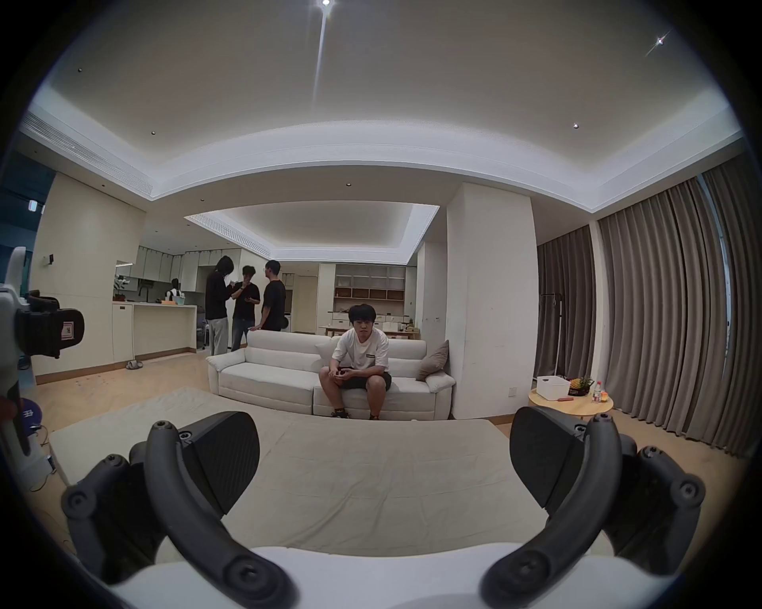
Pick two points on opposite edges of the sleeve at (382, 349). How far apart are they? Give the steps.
True size ≈ 26.7 cm
Opposite edges: (381, 365), (384, 334)
Size in pixels = √((384 − 381)² + (365 − 334)²) = 31 px
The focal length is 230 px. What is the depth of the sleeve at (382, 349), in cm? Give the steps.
Distance = focal length × true size / size in pixels = 230 × 26.7 / 31 = 198.1 cm
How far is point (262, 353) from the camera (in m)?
2.579
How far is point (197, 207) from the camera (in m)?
2.293
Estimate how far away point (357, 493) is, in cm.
56.1
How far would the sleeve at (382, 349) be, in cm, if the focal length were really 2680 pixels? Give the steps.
Distance = focal length × true size / size in pixels = 2680 × 26.7 / 31 = 2308.3 cm
